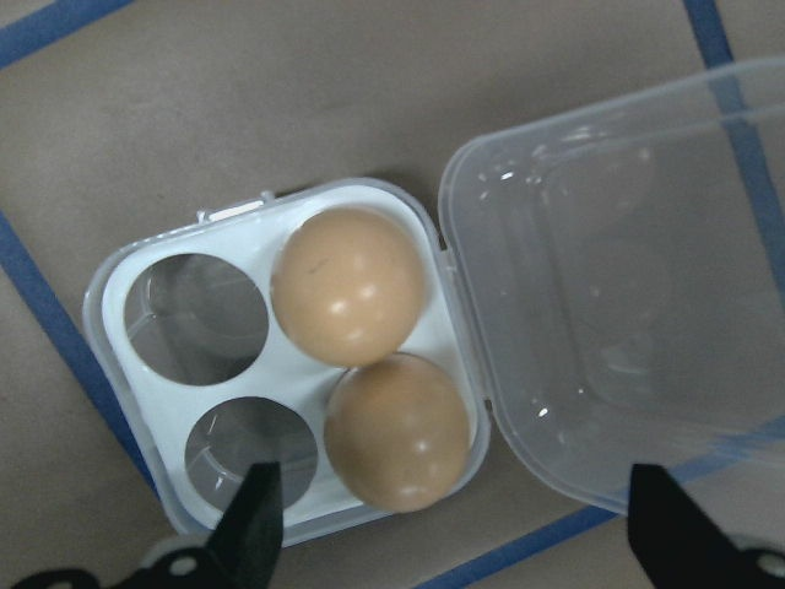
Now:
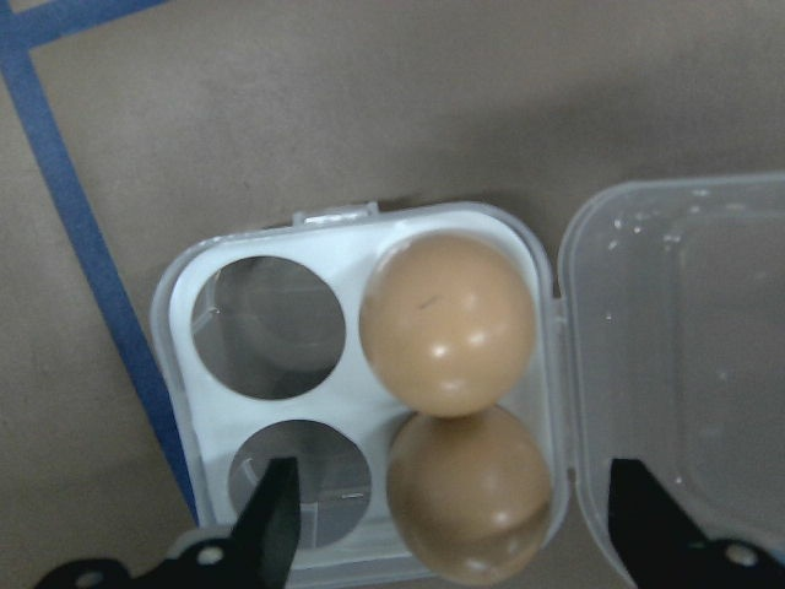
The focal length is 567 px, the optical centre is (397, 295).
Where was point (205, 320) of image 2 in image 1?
[142, 324]
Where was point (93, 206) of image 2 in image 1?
[21, 237]
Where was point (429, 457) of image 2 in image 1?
[353, 406]
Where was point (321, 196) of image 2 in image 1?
[231, 196]
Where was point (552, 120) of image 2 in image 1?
[427, 96]
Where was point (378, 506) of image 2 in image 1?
[324, 464]
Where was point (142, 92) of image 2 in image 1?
[49, 125]
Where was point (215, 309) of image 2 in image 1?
[151, 314]
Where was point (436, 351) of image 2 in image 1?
[333, 308]
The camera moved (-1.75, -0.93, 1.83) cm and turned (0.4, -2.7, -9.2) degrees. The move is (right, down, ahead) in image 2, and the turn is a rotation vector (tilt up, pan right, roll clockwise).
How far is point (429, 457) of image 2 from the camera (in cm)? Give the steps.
In image 1: (353, 406)
Lens distortion: small
Without the rotation = (353, 406) rotated by (-0.4, 2.7, 9.2) degrees = (362, 403)
Parallax in x = 362 - 429 = -67 px
Pixels from centre = 362 - 397 = -35 px
Depth = (focal length * move right - pixels from centre * move ahead) / parallax = (567 * (-1.75) - (-35) * 1.83) / (-67) = (-992.25 - (-64.05)) / (-67) = -928.2 / (-67) = 13.9 cm
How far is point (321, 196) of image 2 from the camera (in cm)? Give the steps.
In image 1: (231, 196)
Lens distortion: small
Without the rotation = (231, 196) rotated by (-0.4, 2.7, 9.2) degrees = (277, 178)
Parallax in x = 277 - 321 = -44 px
Pixels from centre = 277 - 397 = -120 px
Depth = (focal length * move right - pixels from centre * move ahead) / parallax = (567 * (-1.75) - (-120) * 1.83) / (-44) = (-992.25 - (-219.6)) / (-44) = -772.65 / (-44) = 17.6 cm
